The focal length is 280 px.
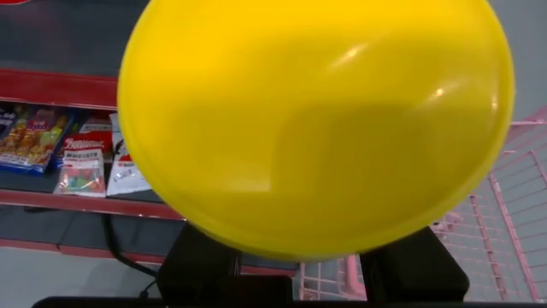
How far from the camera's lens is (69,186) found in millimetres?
689

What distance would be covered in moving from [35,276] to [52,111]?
678 mm

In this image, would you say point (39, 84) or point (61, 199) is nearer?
point (39, 84)

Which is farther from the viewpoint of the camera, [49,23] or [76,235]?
[76,235]

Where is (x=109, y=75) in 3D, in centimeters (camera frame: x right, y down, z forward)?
(-18.5, -9.2, 32.5)

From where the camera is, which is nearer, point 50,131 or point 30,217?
point 50,131

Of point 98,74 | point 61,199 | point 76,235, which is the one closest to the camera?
point 98,74

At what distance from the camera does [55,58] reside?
0.340 meters

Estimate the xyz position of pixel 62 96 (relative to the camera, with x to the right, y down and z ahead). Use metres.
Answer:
(-0.252, -0.072, 0.342)

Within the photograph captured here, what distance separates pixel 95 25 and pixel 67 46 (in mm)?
50

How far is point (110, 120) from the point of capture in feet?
2.507

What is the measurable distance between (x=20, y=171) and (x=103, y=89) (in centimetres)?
57.6

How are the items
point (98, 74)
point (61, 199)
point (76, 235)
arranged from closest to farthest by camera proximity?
point (98, 74)
point (61, 199)
point (76, 235)

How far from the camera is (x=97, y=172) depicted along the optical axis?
2.273 ft

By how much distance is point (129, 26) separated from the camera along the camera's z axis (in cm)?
37.8

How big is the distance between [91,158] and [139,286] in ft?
1.898

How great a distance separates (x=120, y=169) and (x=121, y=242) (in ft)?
1.494

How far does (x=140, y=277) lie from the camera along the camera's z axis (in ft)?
3.397

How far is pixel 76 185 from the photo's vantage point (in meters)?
0.688

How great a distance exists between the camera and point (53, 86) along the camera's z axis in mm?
336

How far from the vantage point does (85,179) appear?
0.690 metres

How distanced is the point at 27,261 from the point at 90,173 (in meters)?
0.690

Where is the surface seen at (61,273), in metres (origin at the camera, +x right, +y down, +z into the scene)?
(-0.770, 0.434, 1.047)
